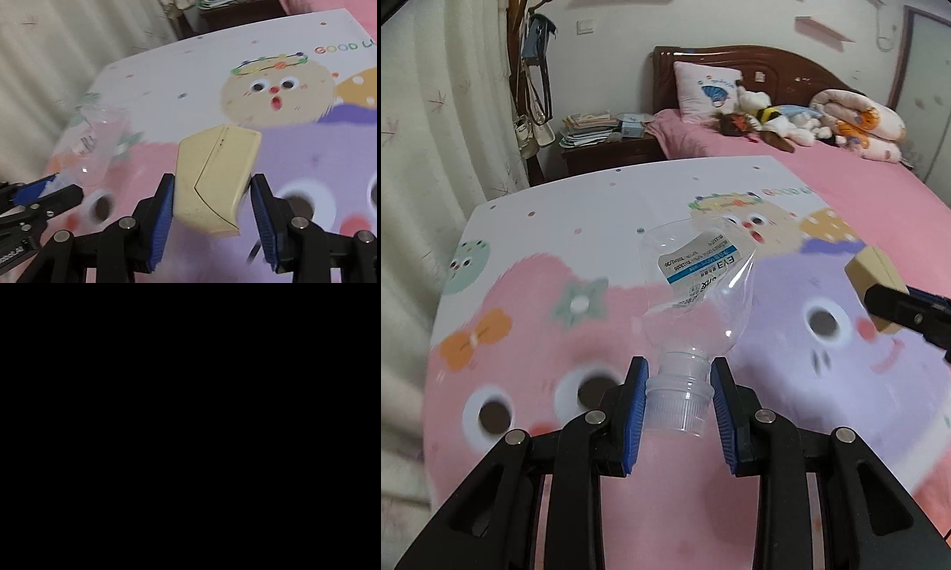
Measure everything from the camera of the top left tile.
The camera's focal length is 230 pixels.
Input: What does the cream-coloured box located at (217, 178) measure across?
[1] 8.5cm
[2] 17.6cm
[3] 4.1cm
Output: [3]
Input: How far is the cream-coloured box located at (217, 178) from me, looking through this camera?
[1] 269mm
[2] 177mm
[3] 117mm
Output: [3]
